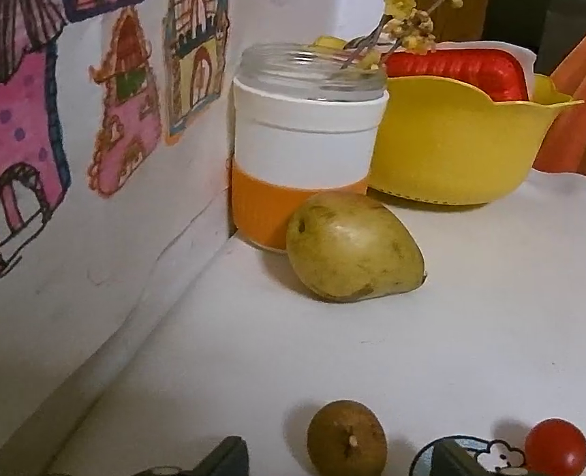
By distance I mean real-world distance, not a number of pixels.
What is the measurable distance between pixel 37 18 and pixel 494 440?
0.203 m

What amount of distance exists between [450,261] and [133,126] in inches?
8.05

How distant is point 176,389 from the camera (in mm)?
184

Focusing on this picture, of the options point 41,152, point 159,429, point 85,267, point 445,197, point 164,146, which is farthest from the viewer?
point 445,197

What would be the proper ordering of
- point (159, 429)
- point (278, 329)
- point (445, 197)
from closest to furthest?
point (159, 429)
point (278, 329)
point (445, 197)

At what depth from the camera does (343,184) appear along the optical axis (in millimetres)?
266

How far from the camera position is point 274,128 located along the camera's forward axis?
9.75 inches

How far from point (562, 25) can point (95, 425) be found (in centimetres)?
72.3

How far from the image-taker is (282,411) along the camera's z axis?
18.0 cm

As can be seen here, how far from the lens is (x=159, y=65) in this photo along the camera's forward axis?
172mm

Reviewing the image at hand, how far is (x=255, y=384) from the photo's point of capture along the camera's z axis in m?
0.191

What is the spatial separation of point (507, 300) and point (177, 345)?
0.176m

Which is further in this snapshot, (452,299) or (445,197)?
(445,197)

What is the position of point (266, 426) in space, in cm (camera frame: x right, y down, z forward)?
(-1.0, 6.7, 17.2)

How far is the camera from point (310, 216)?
23.0 centimetres

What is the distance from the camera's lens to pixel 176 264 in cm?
23.7

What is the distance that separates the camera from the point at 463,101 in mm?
276

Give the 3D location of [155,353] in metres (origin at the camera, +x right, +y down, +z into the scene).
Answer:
(-0.058, 0.046, 0.201)

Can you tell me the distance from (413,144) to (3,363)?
0.867 ft

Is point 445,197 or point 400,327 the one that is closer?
point 400,327

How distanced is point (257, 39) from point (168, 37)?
4.84 inches

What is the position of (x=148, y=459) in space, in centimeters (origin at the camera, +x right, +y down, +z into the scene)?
(-5.0, 7.3, 15.4)

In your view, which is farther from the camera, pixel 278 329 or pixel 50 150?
pixel 278 329
